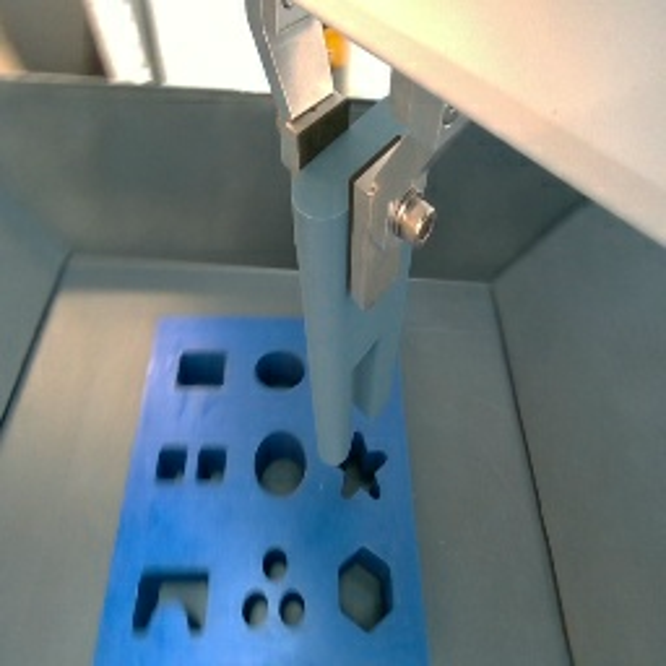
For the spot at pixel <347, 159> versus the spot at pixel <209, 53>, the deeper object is the spot at pixel <209, 53>.
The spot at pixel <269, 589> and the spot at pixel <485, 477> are 22 centimetres apart.
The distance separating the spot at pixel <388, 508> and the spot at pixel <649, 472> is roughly 21 centimetres.
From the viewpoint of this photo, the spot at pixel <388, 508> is 32 centimetres away.
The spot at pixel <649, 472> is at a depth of 32 centimetres.
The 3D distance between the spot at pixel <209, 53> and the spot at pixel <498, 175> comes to 32 centimetres.
